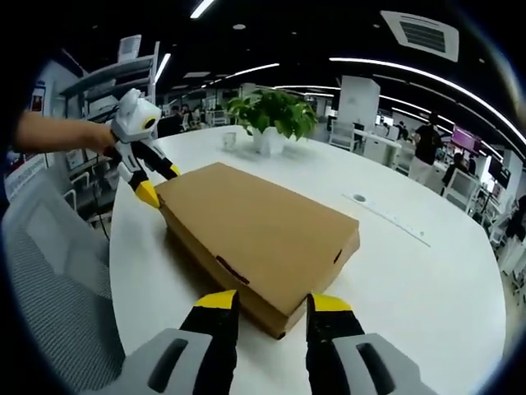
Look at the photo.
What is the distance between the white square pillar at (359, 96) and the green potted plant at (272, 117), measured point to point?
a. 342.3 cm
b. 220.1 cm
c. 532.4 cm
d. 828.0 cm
c. 532.4 cm
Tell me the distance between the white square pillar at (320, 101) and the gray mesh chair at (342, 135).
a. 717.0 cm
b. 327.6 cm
b. 327.6 cm
